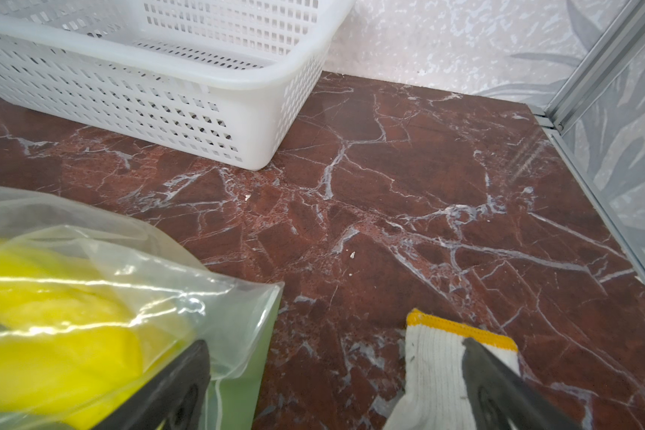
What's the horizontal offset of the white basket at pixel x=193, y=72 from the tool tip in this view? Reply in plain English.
Taken left-right from the claw, the white basket at pixel x=193, y=72 is located 2.9 inches to the left.
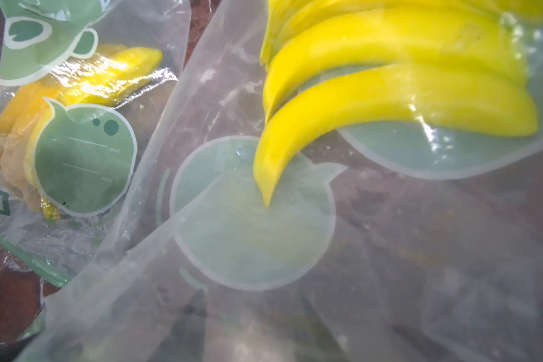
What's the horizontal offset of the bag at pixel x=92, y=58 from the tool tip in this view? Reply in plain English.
Taken left-right from the claw, the bag at pixel x=92, y=58 is located 5.7 inches to the left.
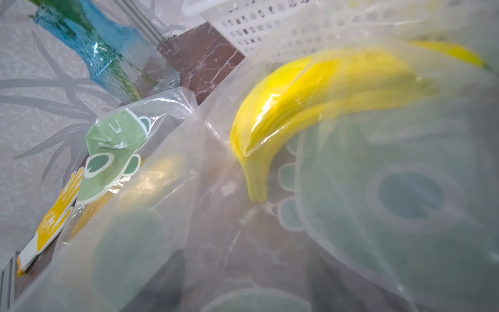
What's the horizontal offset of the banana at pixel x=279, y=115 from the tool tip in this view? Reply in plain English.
Taken left-right from the claw, the banana at pixel x=279, y=115 is located 1.0 inches to the right.
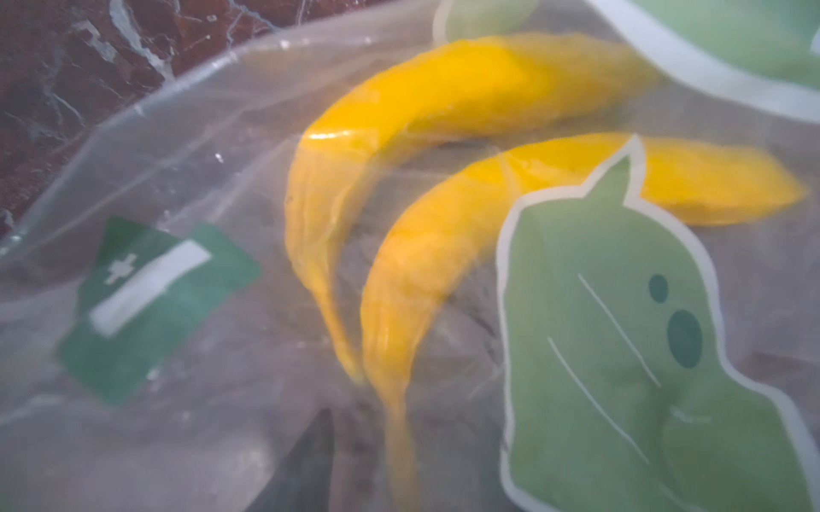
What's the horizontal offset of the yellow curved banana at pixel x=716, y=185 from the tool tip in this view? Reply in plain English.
Taken left-right from the claw, the yellow curved banana at pixel x=716, y=185 is located 4.8 inches to the right.
